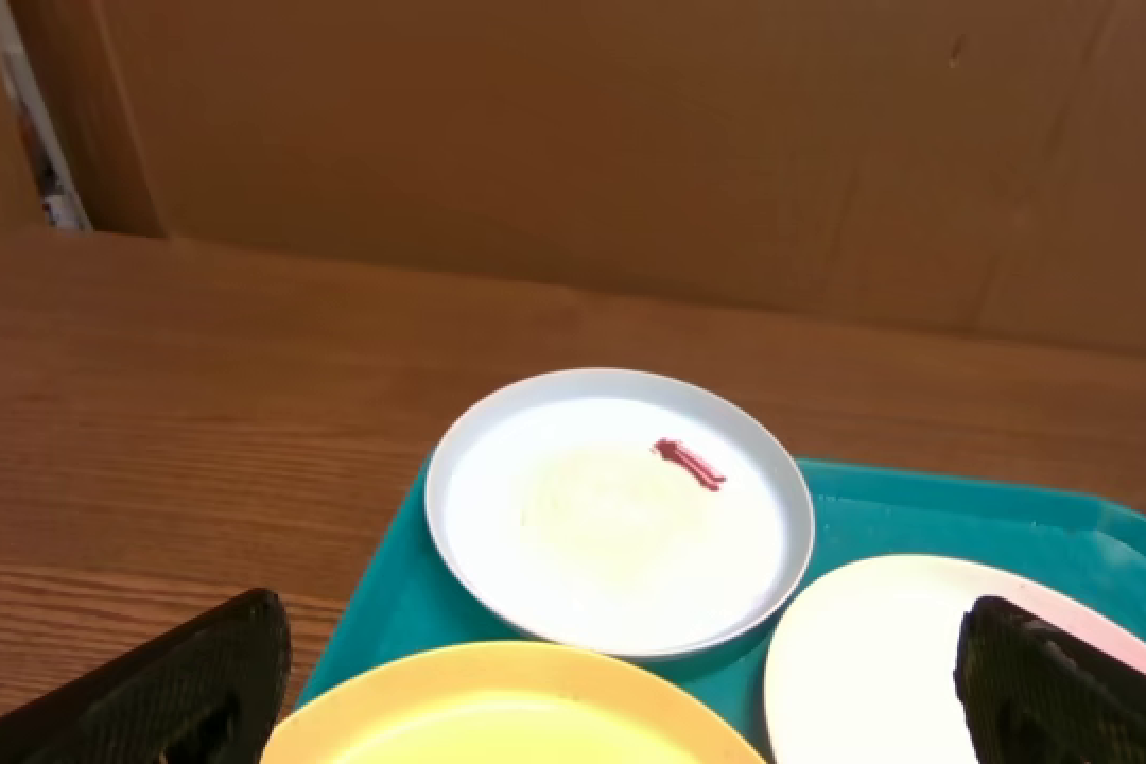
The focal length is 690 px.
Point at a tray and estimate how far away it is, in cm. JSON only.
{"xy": [1049, 533], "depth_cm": 37.3}
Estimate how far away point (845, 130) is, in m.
0.53
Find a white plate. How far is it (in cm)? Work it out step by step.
Pixel: (633, 563)
Edge pixels: (429, 467), (810, 555)
Size in the image = √((810 − 429)² + (555 − 467)²) = 391 px
Real size ≈ 18.4 cm
Depth = focal length × real size / size in the image = 690 × 18.4 / 391 = 32.5 cm
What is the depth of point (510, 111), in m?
0.55
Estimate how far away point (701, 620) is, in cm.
29.7
